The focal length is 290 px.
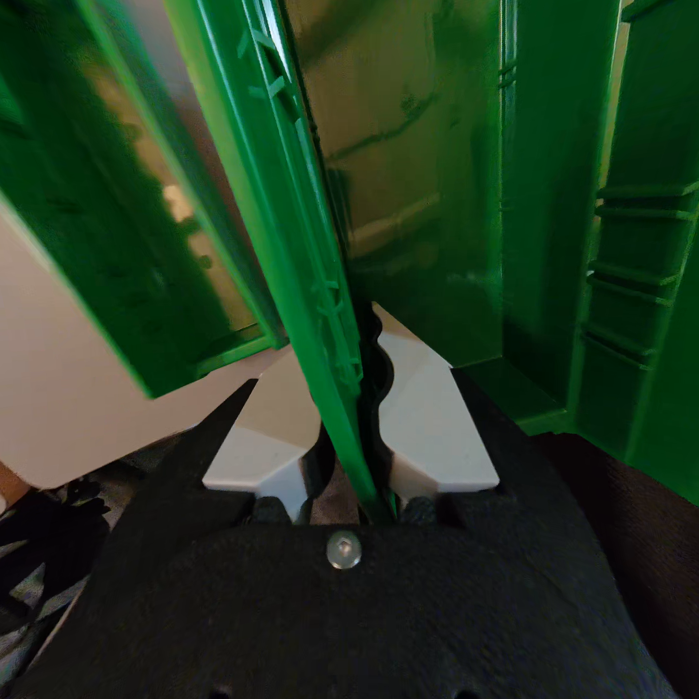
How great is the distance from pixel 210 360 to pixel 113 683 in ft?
0.796

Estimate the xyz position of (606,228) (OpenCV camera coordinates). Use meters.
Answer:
(0.096, -0.045, 0.109)

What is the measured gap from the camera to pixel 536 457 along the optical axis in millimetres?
70

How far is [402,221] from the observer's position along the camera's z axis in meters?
0.158

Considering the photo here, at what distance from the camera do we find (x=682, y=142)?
8.4 cm

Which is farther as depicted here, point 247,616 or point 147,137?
point 147,137

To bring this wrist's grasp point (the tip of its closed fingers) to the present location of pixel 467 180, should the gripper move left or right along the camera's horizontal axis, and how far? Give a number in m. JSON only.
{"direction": "right", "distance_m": 0.060}

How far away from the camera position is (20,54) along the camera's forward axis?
0.671 ft

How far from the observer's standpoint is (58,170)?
20.0 centimetres

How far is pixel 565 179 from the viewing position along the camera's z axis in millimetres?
118

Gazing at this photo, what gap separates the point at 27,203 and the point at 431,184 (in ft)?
0.757

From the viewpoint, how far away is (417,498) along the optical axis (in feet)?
0.201

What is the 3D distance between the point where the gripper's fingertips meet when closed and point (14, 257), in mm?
323

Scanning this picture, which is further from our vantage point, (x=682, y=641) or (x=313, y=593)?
(x=682, y=641)

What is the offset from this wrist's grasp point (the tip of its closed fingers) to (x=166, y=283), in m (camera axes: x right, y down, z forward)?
(-0.168, -0.046, 0.117)

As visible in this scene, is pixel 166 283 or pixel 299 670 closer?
pixel 299 670

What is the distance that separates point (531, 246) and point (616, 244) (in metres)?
0.039

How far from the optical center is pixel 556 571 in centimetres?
5.1

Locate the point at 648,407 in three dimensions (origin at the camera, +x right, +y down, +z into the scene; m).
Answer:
(0.119, 0.023, 0.117)

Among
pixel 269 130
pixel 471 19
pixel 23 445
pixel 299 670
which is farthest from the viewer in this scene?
pixel 23 445

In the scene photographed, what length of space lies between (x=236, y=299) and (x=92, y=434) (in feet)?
0.765

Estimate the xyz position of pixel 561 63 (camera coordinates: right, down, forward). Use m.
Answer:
(0.078, -0.104, 0.107)

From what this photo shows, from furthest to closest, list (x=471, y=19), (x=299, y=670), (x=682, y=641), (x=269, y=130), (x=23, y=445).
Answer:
(x=23, y=445) → (x=682, y=641) → (x=471, y=19) → (x=269, y=130) → (x=299, y=670)

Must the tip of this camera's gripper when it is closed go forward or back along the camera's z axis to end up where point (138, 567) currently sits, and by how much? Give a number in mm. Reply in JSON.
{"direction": "back", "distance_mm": 102}

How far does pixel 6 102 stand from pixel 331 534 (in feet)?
1.016

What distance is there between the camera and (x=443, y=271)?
170 millimetres

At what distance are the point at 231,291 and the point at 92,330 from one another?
143 millimetres
